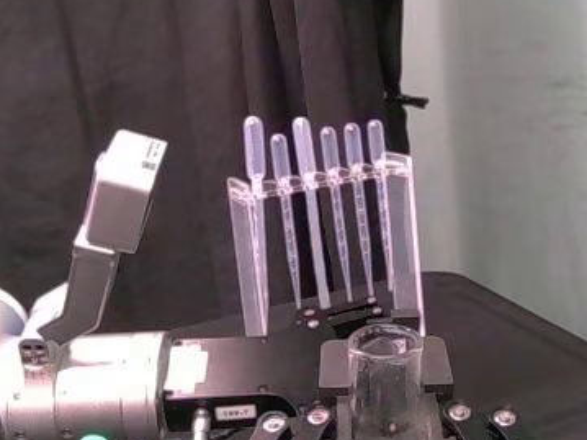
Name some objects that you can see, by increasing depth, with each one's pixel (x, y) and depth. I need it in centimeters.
- clear plastic pipette: [254, 134], 52.7 cm
- clear plastic pipette: [278, 144], 55.1 cm
- clear plastic pipette: [376, 144], 59.3 cm
- clear pipette rack: [391, 174], 59.4 cm

